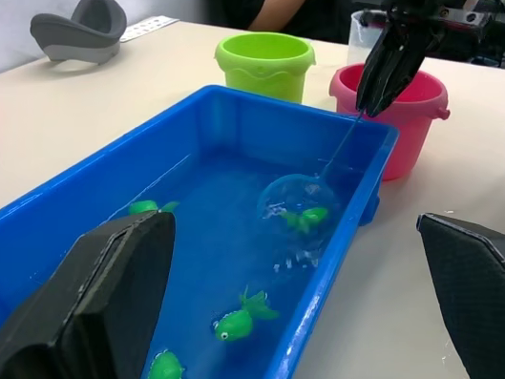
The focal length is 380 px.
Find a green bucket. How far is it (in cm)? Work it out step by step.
Location: (264, 64)
Edge pixels: (216, 51), (305, 72)
Span in the image = √((305 - 216)² + (72 - 51)²) = 91 px
Physical span ≈ 10.5 cm
Depth = focal length × physical span / span in the image = 380 × 10.5 / 91 = 43.8 cm
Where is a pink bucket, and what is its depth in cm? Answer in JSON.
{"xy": [422, 103], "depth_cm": 32.7}
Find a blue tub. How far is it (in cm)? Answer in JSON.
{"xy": [207, 155], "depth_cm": 38.8}
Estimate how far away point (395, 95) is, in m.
0.31
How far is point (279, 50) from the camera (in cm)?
50.5
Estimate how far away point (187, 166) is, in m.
0.37
